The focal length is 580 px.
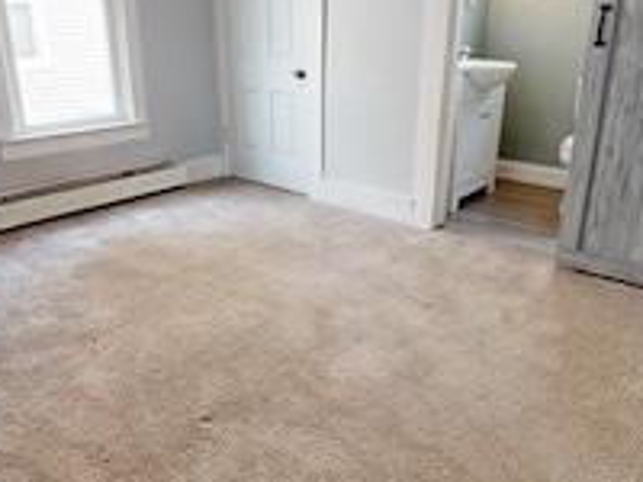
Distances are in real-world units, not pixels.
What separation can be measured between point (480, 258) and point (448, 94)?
0.82m

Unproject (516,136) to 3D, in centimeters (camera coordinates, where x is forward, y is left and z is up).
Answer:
(405, -136, 77)

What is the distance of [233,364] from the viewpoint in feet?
6.17

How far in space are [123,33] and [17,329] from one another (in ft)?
6.40

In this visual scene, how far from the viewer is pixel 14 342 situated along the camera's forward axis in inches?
78.3

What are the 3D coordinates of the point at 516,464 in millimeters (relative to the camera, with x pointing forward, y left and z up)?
(1486, -482, -545)

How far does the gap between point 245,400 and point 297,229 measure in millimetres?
1427

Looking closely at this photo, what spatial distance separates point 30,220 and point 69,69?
0.87 meters

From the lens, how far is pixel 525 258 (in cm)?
272

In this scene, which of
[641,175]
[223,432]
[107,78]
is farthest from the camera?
[107,78]

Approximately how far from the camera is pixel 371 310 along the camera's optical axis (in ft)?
7.31

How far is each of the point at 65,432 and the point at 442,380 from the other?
3.57 feet

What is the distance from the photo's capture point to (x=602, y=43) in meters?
2.29

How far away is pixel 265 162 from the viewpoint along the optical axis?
3.80 m

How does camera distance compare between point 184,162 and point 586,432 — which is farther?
point 184,162

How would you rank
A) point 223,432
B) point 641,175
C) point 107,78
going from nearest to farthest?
1. point 223,432
2. point 641,175
3. point 107,78

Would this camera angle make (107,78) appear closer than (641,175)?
No

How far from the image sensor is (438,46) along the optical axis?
275cm

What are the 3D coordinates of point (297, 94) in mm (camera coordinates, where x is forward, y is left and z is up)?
(3441, 156, 913)

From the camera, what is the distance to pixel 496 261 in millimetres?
2682

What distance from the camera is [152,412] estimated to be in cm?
166

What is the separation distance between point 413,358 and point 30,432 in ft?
3.76

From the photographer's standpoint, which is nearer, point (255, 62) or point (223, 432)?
point (223, 432)
